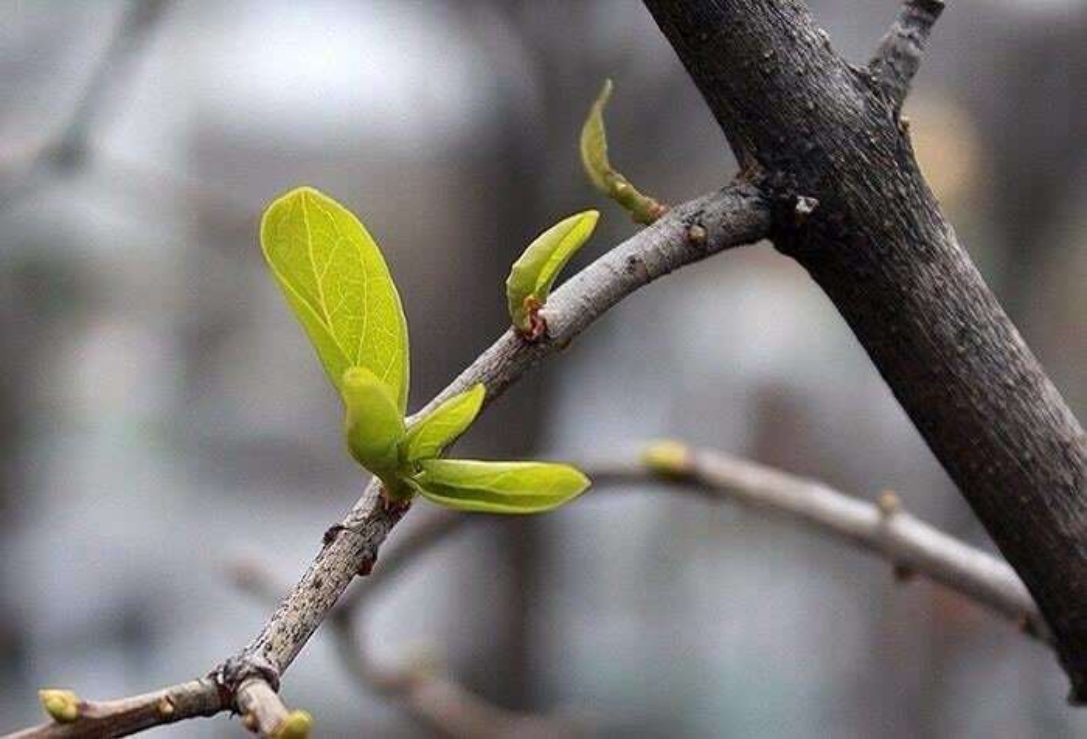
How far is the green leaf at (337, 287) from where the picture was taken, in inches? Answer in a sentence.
As far as I can tell, the green leaf at (337, 287) is 8.9 inches from the camera.

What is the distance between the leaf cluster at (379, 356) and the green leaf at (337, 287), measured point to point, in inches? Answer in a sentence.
The leaf cluster at (379, 356) and the green leaf at (337, 287) are 0.4 inches apart.

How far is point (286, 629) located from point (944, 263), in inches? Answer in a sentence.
Measured point to point, point (286, 629) and point (944, 263) are 4.2 inches apart.

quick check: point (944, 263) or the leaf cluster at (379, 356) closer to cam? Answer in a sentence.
For point (944, 263) versus the leaf cluster at (379, 356), closer to the camera is the leaf cluster at (379, 356).

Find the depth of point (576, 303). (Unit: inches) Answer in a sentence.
From the viewpoint of this photo, point (576, 303) is 9.3 inches away.

